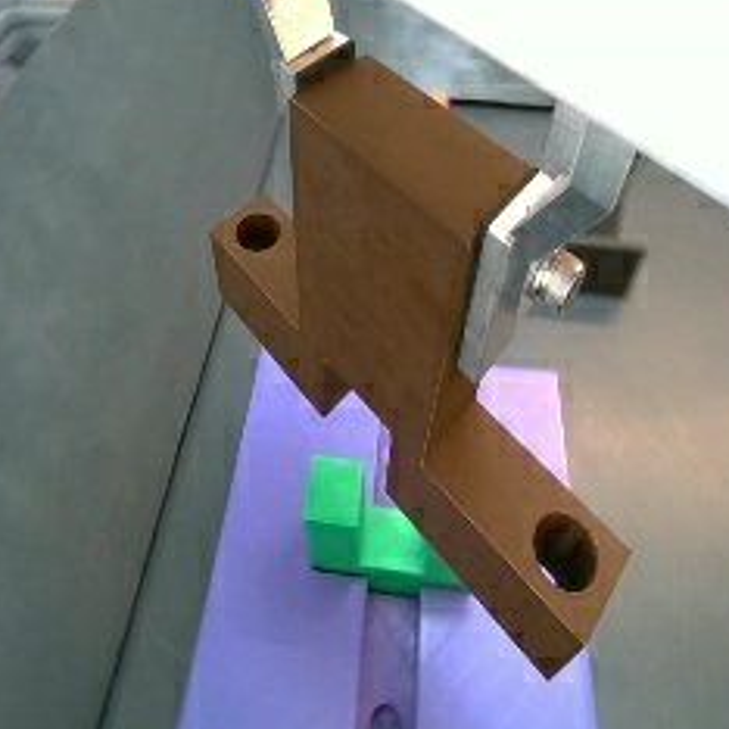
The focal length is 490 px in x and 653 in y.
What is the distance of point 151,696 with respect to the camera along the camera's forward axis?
1.070ft

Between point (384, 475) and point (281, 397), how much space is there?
8.8 centimetres

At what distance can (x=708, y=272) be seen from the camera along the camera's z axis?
484mm

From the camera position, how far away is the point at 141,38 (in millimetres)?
475

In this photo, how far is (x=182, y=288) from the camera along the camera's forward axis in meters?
0.443

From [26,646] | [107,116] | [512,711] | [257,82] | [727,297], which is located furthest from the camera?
[257,82]

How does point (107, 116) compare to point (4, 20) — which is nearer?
point (107, 116)

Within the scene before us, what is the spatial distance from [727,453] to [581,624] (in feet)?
1.106

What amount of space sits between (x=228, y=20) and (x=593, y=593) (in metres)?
0.611

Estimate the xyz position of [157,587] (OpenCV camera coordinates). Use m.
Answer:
(-0.153, 0.123, 0.358)

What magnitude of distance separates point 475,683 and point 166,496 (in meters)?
0.256

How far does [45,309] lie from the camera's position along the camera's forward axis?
349mm

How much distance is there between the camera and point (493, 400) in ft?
1.185

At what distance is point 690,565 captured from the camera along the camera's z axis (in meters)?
0.354

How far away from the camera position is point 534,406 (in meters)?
0.358

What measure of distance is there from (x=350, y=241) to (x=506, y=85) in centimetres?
54.9

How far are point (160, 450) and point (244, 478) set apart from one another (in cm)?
9.6

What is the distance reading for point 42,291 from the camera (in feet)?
1.152

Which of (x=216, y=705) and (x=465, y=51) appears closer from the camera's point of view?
(x=216, y=705)

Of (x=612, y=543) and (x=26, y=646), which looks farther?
(x=26, y=646)

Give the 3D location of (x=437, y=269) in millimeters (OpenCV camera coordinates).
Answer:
(18, -18, 123)

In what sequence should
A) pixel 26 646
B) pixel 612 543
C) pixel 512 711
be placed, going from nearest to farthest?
1. pixel 612 543
2. pixel 512 711
3. pixel 26 646

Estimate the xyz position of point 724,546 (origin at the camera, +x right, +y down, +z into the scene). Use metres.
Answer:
(0.268, 0.102, 0.360)
